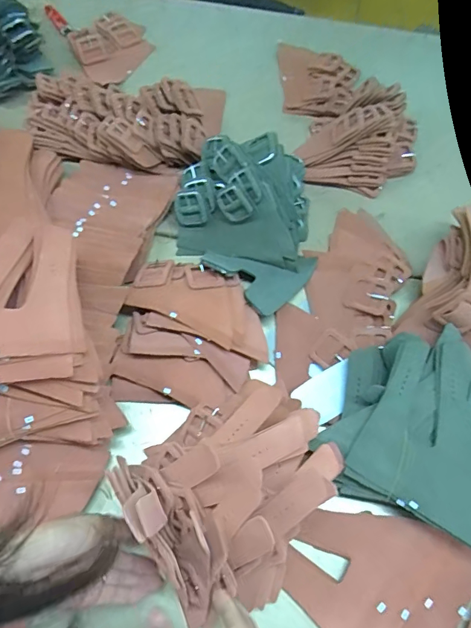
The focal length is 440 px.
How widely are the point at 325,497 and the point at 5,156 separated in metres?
0.634

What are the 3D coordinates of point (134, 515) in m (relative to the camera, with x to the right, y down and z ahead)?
(-0.080, 0.160, 0.347)

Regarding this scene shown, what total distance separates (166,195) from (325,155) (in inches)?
9.51

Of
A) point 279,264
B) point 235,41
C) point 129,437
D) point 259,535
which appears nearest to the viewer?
point 259,535

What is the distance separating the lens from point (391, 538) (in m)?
0.479

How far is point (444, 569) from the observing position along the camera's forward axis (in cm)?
46.3

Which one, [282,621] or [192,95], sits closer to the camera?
[282,621]

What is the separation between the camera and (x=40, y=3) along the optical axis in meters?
0.842

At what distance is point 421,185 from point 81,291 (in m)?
0.517

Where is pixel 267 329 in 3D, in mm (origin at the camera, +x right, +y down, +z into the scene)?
(43, 20, 577)

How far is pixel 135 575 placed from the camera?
0.444 m

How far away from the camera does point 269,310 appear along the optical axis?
565 mm

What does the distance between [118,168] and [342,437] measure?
503mm

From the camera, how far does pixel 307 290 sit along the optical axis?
598mm

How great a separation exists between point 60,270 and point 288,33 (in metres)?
0.615

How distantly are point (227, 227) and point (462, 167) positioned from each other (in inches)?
15.29

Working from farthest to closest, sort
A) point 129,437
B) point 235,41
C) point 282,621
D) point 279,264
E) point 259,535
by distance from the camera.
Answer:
1. point 235,41
2. point 279,264
3. point 129,437
4. point 282,621
5. point 259,535

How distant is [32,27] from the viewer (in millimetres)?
684

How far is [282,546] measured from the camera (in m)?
0.423

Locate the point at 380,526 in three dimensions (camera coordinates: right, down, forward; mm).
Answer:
(161, 235, 484)

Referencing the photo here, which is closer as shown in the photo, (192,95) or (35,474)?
(35,474)

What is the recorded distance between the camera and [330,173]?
0.659 meters

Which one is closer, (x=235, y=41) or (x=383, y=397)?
(x=383, y=397)
